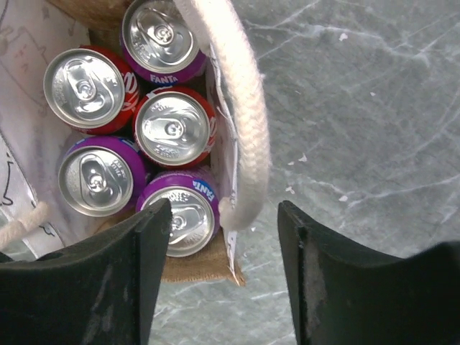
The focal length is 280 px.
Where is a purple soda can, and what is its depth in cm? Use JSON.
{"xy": [189, 190], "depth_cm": 20.9}
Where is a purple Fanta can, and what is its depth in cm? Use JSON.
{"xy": [103, 172], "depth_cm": 20.9}
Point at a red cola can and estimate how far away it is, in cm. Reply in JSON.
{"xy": [90, 85], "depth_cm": 19.6}
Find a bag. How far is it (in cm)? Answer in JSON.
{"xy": [36, 140], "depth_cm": 22.7}
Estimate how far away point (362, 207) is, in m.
0.368
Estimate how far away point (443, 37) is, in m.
0.337
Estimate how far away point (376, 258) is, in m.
0.071
